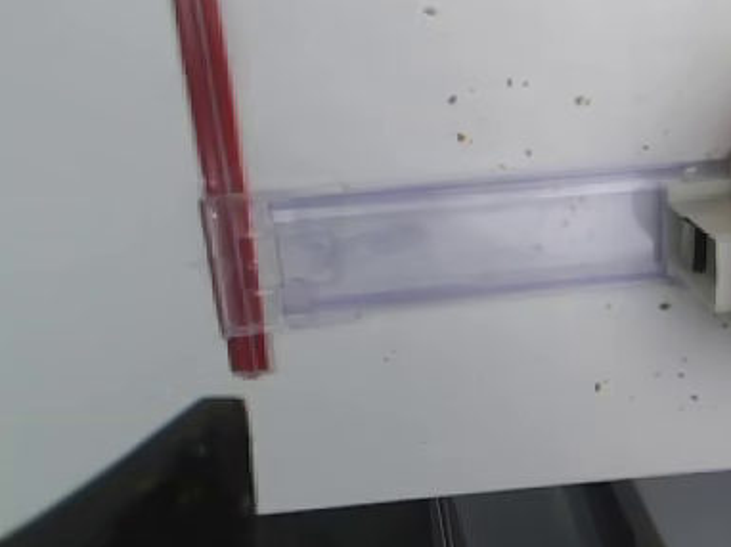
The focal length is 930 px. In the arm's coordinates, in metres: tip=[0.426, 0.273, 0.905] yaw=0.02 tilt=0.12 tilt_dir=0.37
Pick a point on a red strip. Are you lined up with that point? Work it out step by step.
Red strip: at (224, 150)
Spot straight below the gripper: (445, 183)
Offset right in the image ≈ -0.057 m
Offset up in the image ≈ 0.010 m
Image right, in the arm's axes = (cos(yaw), sin(yaw)) = (cos(0.02), sin(0.02)) = (1.000, 0.020)
Image up, in the arm's axes = (-sin(yaw), cos(yaw)) = (-0.020, 1.000)
Move = offset right × image right + offset up × image up = -0.057 × (1.000, 0.020) + 0.010 × (-0.020, 1.000) = (-0.057, 0.009) m
New position = tip + move = (0.426, 0.273) + (-0.057, 0.009) = (0.369, 0.282) m
Distance to move = √((-0.057)² + 0.009²) = 0.058 m
Lined up (within 0.02 m)? 0.058 ≥ 0.02, so no
